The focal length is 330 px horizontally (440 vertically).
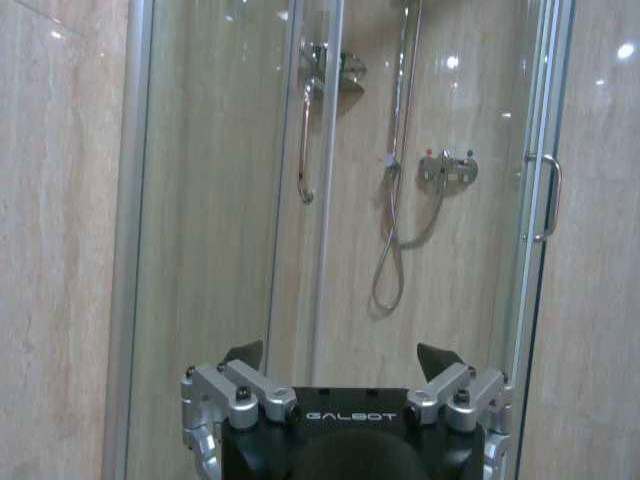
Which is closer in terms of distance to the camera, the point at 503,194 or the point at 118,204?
the point at 118,204

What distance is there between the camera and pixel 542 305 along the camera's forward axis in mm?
1085

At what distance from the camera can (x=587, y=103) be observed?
3.541 ft

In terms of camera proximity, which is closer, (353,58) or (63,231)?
(63,231)

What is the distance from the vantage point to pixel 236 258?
1.039m

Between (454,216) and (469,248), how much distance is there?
103 millimetres

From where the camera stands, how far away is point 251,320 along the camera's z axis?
110.7 centimetres

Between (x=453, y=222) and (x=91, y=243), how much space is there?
111.3 centimetres

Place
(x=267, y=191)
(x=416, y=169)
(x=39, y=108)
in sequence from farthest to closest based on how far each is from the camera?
1. (x=416, y=169)
2. (x=267, y=191)
3. (x=39, y=108)

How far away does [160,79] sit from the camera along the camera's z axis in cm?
76.6

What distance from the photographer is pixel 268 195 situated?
3.885 ft

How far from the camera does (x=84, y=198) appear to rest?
66.7cm

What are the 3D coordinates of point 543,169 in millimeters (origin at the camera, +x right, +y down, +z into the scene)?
(524, -132, 771)

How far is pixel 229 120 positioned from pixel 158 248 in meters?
0.359

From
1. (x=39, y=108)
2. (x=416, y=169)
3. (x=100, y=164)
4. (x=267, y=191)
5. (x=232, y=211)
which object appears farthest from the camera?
(x=416, y=169)

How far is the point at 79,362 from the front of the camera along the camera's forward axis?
67.7 centimetres

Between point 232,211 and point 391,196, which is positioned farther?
point 391,196

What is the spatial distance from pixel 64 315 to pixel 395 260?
1.030 m

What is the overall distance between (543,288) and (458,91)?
60.6cm

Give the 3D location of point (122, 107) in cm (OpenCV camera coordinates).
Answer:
(-44.4, -22.6, 72.2)

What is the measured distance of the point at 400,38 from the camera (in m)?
1.315

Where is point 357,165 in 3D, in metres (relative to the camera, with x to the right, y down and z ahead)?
(0.144, -0.246, 1.368)

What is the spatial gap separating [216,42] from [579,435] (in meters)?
1.449
